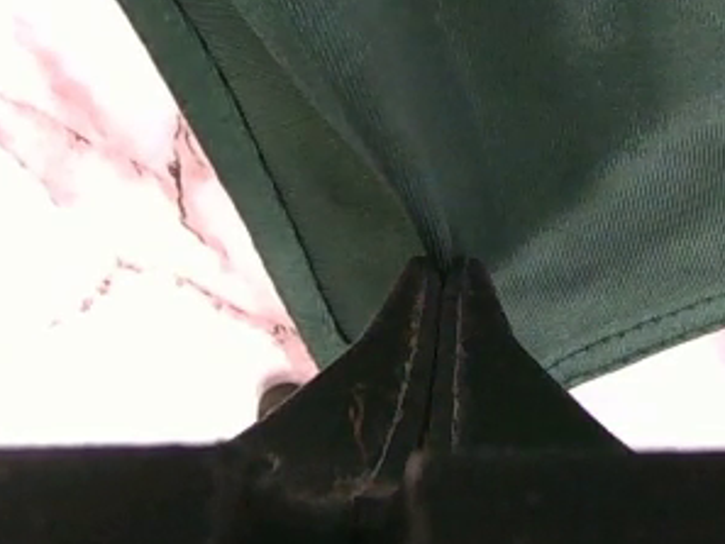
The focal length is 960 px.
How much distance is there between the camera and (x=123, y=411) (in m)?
0.20

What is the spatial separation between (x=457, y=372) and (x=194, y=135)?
73mm

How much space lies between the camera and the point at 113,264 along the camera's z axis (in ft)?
0.57

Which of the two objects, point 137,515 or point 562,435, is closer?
point 137,515

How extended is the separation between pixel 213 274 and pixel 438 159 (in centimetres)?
4.9

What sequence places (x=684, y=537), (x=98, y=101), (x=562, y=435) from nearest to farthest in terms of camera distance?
(x=684, y=537) → (x=562, y=435) → (x=98, y=101)

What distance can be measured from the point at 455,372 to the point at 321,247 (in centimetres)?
6.9

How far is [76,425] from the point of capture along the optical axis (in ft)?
0.66

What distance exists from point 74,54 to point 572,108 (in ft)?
0.25

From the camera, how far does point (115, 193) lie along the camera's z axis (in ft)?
0.54

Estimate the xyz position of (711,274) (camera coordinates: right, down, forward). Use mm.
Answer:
(60, 1, 161)

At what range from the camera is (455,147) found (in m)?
0.15

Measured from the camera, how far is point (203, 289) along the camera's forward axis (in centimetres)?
17.6

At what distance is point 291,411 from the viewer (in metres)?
0.09

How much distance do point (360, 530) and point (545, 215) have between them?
115 mm

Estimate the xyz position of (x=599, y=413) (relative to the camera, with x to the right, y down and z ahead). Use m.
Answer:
(0.047, 0.028, 0.188)

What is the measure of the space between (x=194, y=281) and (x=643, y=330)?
0.263ft

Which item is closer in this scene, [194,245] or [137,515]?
[137,515]

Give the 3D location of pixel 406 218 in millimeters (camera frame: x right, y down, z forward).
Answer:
(8, -9, 160)

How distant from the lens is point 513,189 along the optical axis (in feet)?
0.50

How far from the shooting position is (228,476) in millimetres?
39

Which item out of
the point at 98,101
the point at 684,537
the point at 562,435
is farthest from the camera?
the point at 98,101
